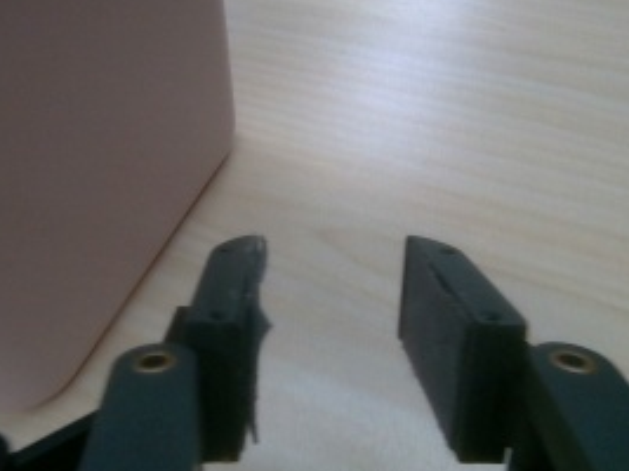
(1) How much depth separates point (616, 370) from point (521, 175), in centimeters? Just the number.
Solution: 15.0
(2) I'd like to know which is nearer the camera: point (352, 76) or point (201, 345).
Solution: point (201, 345)
(3) How far away from the viewer does point (288, 48) sit, in centimeters? Just the number.
Solution: 27.8
(4) Camera distance of point (8, 220), in centimeters? Just the number.
Solution: 11.9
(5) Find the distance between point (189, 208) and the camera. (Unit: centimeters) Just the number.
Solution: 20.8
